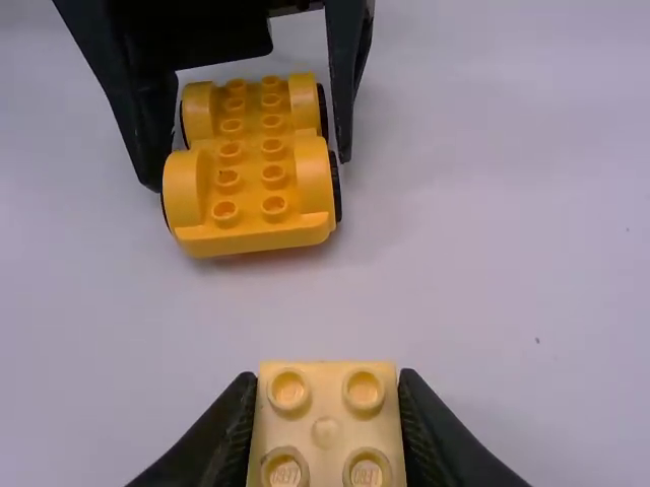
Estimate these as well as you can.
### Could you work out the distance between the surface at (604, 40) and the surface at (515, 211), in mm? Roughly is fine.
173 mm

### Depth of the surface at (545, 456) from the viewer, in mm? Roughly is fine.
103 mm

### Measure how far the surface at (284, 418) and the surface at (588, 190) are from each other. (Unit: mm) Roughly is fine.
153 mm

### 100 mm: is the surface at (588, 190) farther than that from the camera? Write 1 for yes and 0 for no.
1

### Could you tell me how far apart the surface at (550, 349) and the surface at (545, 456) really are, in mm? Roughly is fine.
32 mm

